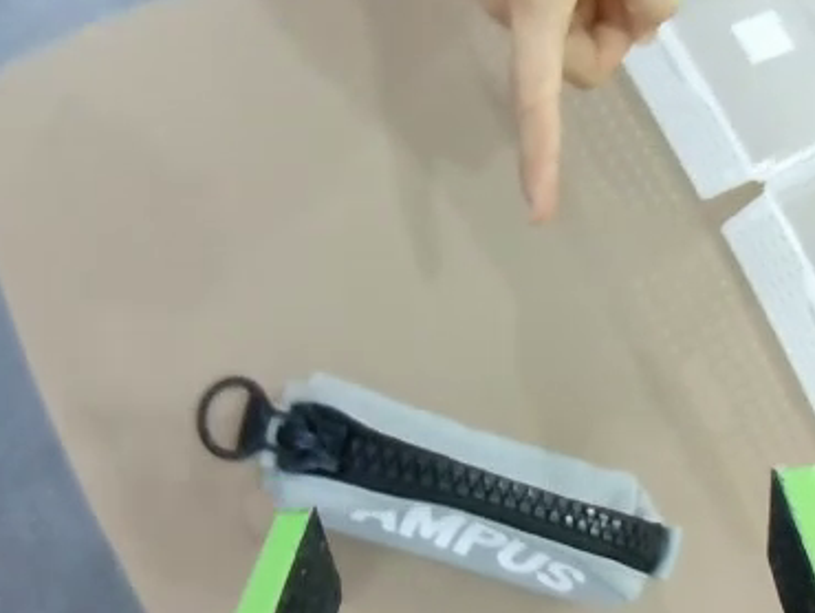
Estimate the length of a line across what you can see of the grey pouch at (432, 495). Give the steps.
True size ≈ 7.5 cm
Edge pixels: (414, 553), (455, 425)
Size in the image = √((455 − 414)² + (553 − 425)²) = 134 px
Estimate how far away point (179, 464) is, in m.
0.412
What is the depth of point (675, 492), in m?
0.486
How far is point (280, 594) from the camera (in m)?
0.111
